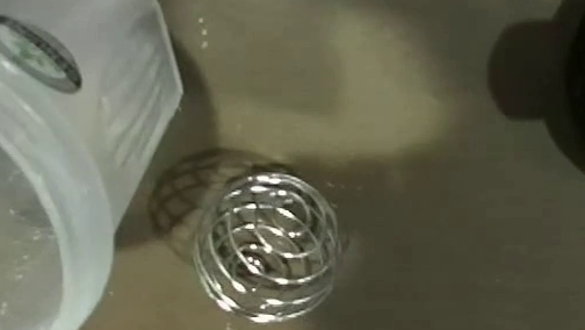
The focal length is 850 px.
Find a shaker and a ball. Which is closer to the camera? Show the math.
Shaker: at (108, 59), depth ≈ 22.7 cm
Ball: at (267, 246), depth ≈ 33.2 cm
Compare the depths: 22.7 < 33.2
Closer: shaker
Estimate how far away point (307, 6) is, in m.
0.283
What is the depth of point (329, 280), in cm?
34.0
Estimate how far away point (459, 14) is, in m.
0.283
